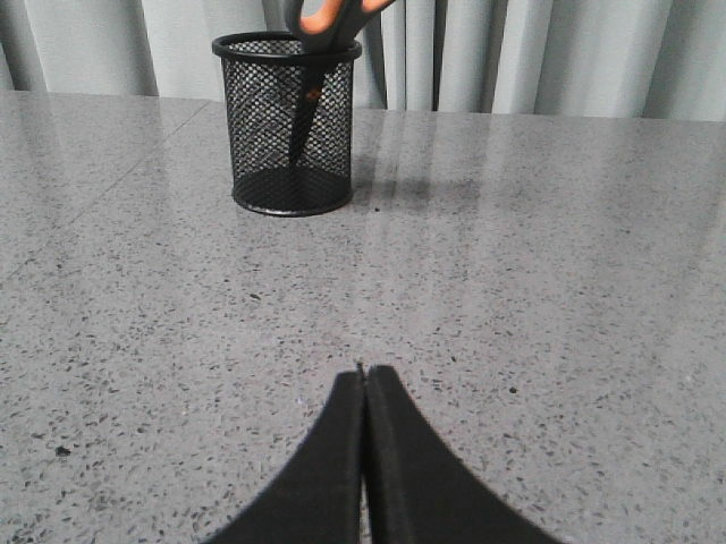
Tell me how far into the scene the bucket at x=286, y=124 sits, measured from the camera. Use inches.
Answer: approx. 12.7 inches
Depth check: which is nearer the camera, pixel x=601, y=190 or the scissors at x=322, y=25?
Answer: the scissors at x=322, y=25
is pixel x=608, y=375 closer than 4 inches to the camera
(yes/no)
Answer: no
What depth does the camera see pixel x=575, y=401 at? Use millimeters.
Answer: approx. 214 millimeters
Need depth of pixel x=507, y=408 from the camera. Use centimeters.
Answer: approx. 21.0 centimeters
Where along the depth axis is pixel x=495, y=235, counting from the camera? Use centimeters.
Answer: approx. 33.6 centimeters
